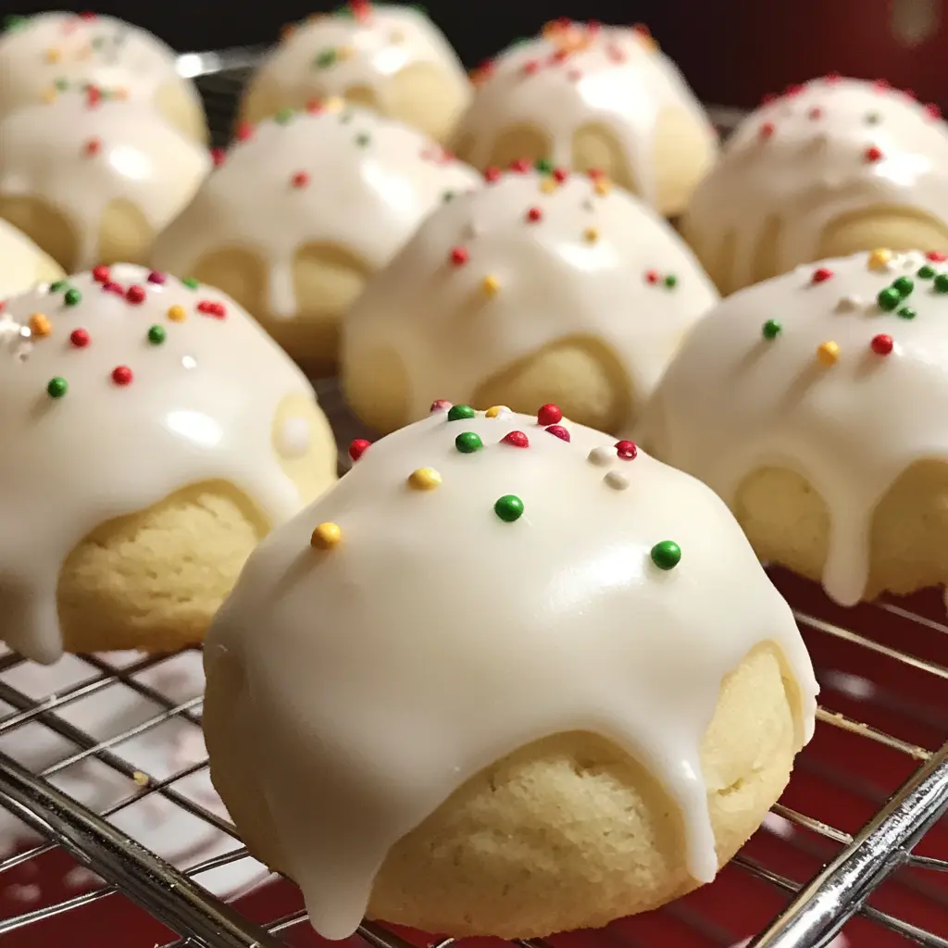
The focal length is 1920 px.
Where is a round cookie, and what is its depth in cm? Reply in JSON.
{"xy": [503, 681], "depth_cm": 14.7}
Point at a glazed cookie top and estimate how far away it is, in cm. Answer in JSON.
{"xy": [530, 284], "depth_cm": 21.1}
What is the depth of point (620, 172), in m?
0.268
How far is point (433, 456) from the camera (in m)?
0.160
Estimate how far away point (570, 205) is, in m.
0.218
